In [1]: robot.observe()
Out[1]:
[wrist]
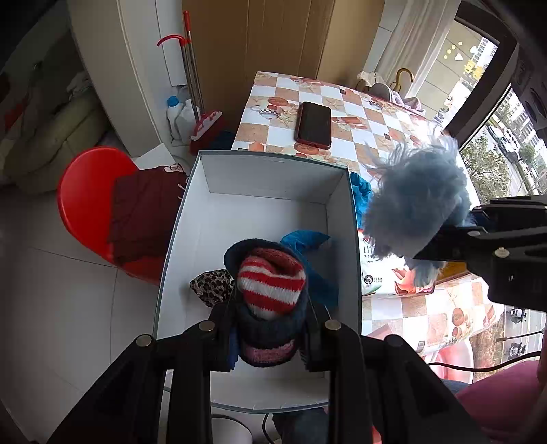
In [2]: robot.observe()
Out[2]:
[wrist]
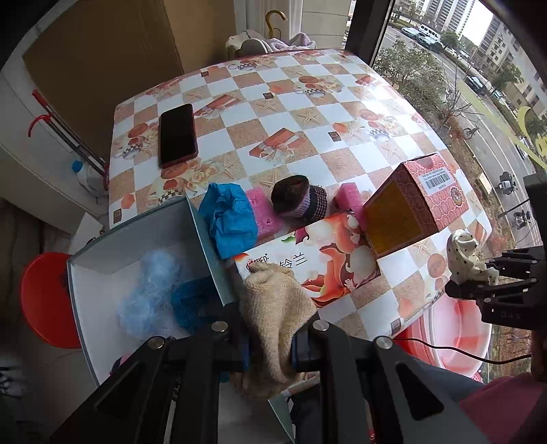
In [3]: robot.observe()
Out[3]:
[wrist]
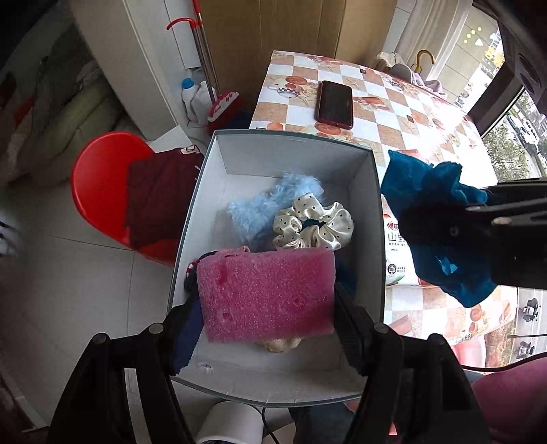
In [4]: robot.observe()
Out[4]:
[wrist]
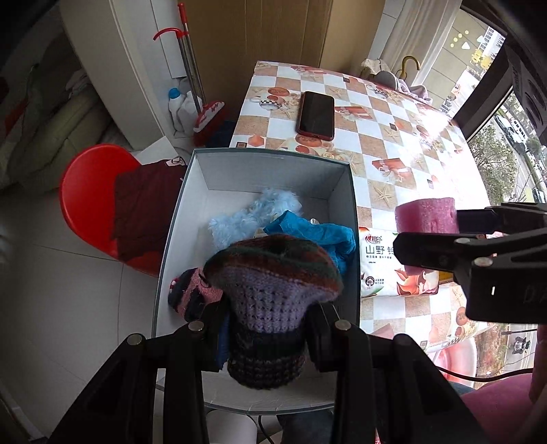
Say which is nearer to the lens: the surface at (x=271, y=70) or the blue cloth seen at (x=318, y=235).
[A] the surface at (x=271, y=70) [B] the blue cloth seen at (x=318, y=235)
[B] the blue cloth seen at (x=318, y=235)
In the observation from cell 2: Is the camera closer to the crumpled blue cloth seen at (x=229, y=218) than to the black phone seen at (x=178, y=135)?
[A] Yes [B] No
[A] Yes
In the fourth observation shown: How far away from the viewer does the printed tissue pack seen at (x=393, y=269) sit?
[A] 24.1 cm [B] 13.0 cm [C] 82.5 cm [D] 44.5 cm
[A] 24.1 cm
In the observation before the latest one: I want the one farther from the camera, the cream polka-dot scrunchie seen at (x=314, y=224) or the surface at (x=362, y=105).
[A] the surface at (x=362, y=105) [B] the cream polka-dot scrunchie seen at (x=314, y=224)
[A] the surface at (x=362, y=105)
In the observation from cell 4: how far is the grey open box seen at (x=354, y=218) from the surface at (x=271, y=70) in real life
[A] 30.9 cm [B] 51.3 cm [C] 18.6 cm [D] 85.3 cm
[B] 51.3 cm
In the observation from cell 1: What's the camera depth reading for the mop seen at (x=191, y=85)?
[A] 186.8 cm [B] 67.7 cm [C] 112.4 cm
[B] 67.7 cm
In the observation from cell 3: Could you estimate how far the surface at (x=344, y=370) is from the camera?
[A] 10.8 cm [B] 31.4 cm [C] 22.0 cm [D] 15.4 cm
[C] 22.0 cm
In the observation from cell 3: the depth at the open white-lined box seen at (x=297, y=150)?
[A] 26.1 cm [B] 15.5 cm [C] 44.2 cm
[A] 26.1 cm
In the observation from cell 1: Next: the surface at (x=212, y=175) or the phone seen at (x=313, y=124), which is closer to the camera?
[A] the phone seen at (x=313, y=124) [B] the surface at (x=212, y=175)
[B] the surface at (x=212, y=175)
